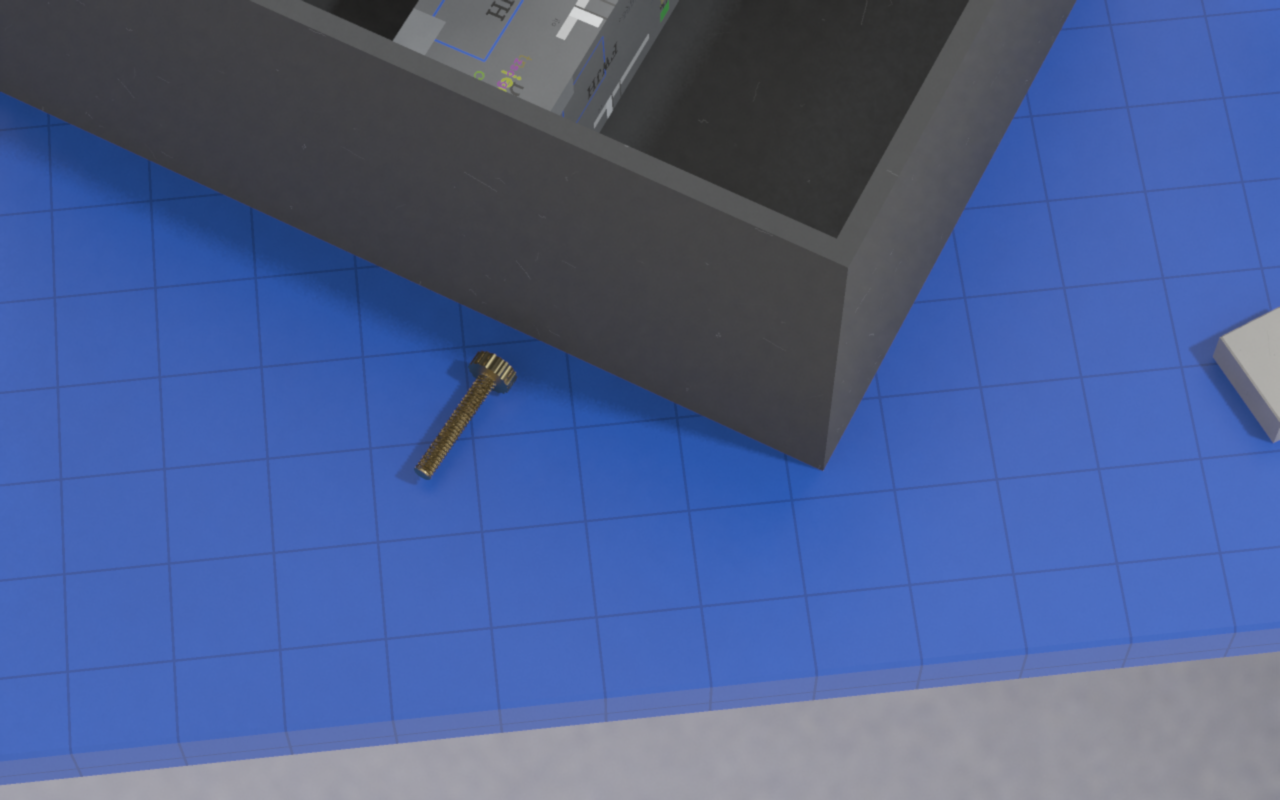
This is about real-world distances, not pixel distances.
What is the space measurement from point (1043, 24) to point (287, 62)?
1.043 feet

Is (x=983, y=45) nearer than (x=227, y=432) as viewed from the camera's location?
Yes

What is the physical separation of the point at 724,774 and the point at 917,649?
930 millimetres

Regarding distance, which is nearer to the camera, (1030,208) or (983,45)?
(983,45)

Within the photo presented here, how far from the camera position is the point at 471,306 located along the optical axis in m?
1.29

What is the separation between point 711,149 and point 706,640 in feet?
0.72

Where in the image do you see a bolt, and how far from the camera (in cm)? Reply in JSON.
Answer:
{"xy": [486, 381], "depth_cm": 126.8}

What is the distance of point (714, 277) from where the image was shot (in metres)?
1.17

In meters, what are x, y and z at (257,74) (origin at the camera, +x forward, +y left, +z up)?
(1.209, 0.145, 0.124)

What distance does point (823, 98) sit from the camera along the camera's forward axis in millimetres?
1336

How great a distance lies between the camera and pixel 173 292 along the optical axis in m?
1.30

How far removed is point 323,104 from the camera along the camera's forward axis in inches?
47.36

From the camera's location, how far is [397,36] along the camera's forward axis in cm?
127.0

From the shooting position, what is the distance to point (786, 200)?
1.31 metres

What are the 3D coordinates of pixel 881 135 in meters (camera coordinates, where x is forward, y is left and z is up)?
(1.329, -0.101, 0.110)

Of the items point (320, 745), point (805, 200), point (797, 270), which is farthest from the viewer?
point (805, 200)

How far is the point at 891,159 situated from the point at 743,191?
0.19 meters

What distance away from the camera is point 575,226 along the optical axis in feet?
3.90
